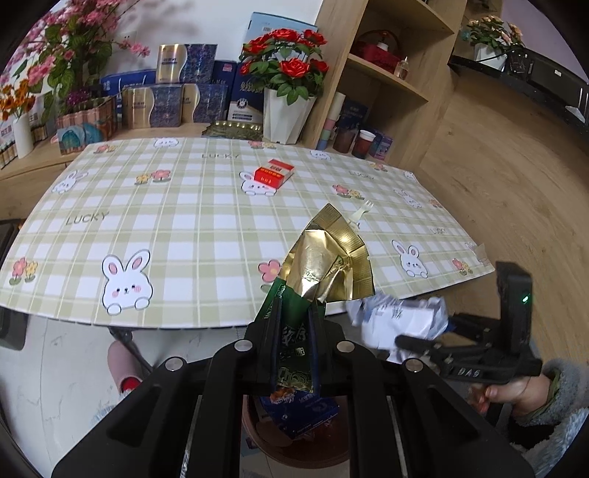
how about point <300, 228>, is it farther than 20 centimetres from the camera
yes
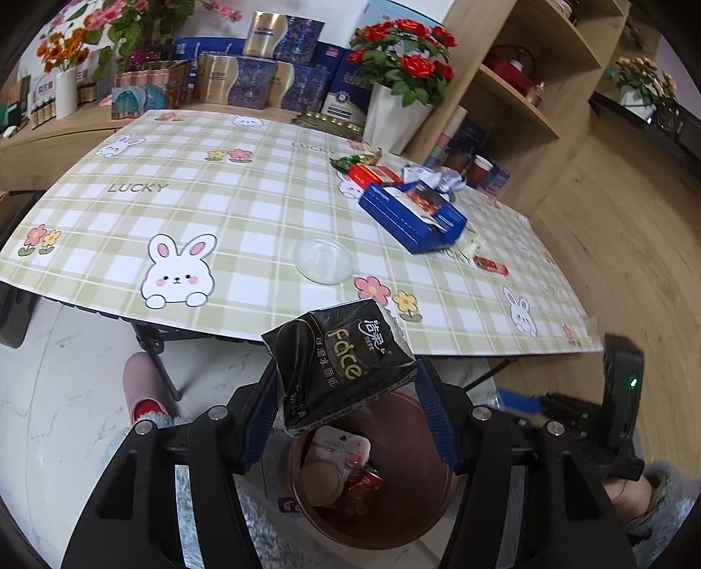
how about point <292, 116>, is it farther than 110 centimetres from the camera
no
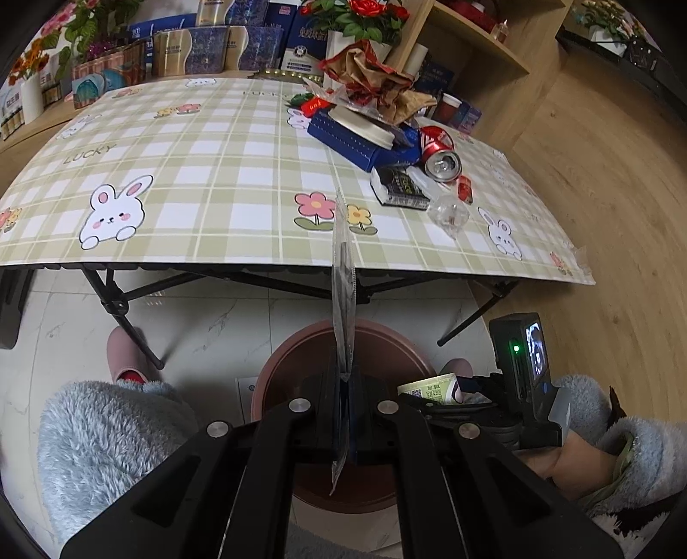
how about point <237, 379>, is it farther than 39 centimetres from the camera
yes
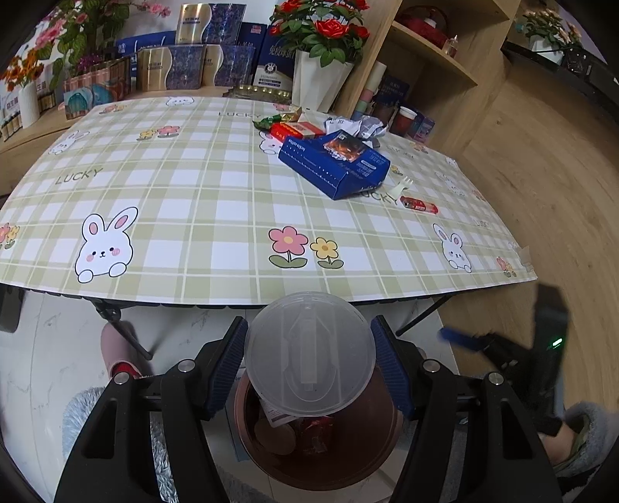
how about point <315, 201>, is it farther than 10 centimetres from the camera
yes
